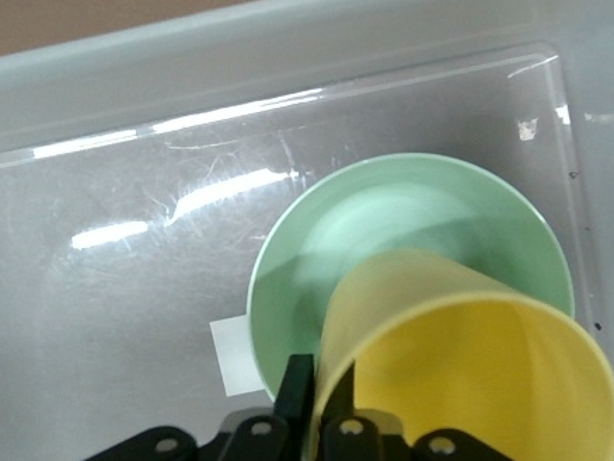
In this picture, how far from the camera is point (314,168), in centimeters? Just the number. 24.0
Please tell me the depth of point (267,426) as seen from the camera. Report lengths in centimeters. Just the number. 12.2
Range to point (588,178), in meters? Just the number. 0.228
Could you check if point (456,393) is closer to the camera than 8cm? No.
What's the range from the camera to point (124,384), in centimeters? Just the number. 26.0
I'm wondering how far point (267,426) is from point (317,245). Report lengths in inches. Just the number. 5.0
